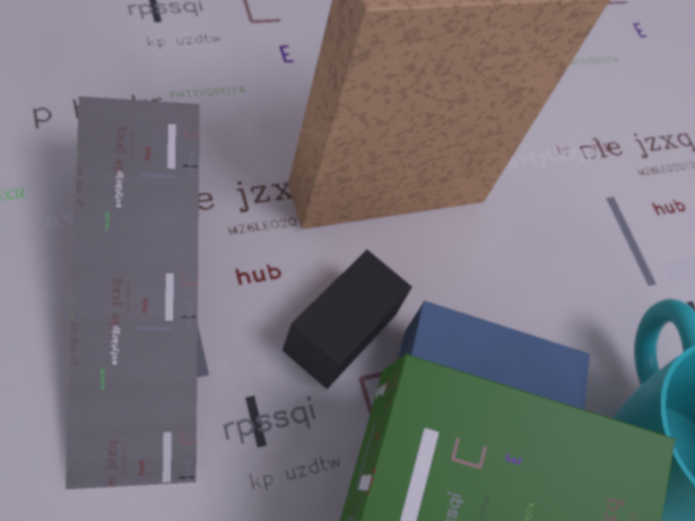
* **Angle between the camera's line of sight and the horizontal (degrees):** 59
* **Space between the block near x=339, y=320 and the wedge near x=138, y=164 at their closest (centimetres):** 3.5
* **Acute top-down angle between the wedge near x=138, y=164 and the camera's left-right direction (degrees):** 85
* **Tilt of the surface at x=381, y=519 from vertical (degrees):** 75
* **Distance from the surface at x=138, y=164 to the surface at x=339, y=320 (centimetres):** 10.0
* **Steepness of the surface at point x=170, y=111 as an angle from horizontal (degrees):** 19
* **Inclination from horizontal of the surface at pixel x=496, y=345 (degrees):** 0
